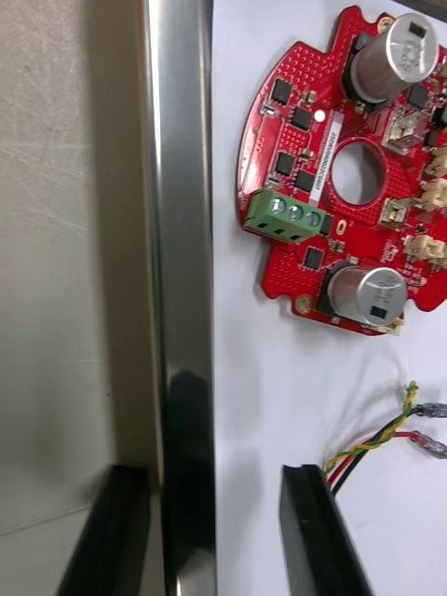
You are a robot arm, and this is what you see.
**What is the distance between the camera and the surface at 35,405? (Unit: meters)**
0.088

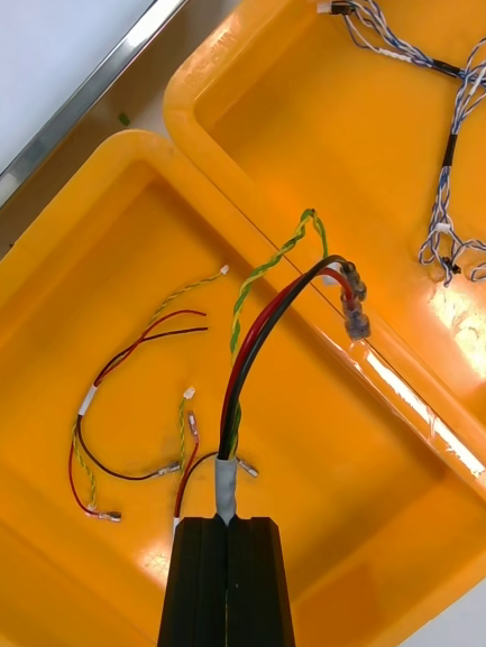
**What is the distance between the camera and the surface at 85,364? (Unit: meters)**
0.304

